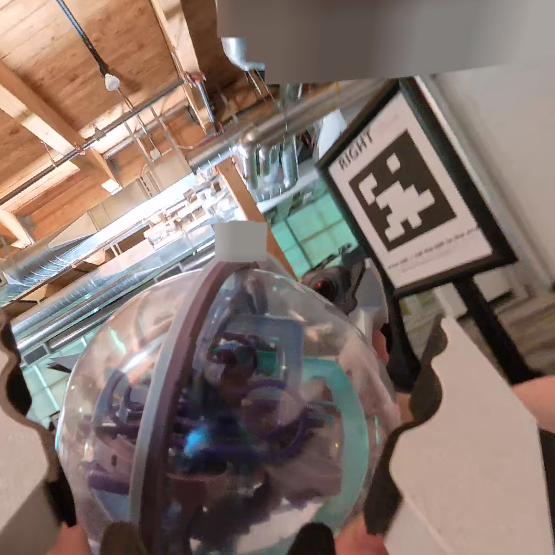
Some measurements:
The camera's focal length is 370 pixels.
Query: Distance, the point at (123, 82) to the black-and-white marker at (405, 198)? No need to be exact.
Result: Around 360cm.
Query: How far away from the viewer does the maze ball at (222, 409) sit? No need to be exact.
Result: Around 12cm.
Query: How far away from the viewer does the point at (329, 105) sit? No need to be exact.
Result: Around 388cm.
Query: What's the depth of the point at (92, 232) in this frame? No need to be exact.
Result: Around 370cm.
